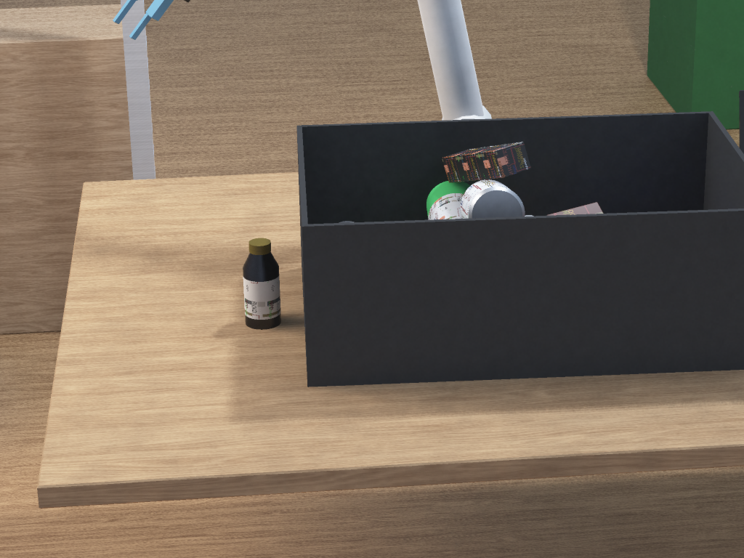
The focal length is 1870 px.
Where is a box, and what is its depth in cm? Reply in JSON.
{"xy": [487, 163], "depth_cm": 250.5}
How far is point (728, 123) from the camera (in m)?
5.243
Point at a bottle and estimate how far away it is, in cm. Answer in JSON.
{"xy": [261, 286], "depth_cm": 252.5}
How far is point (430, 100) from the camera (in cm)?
555.4
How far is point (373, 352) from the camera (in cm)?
237.0
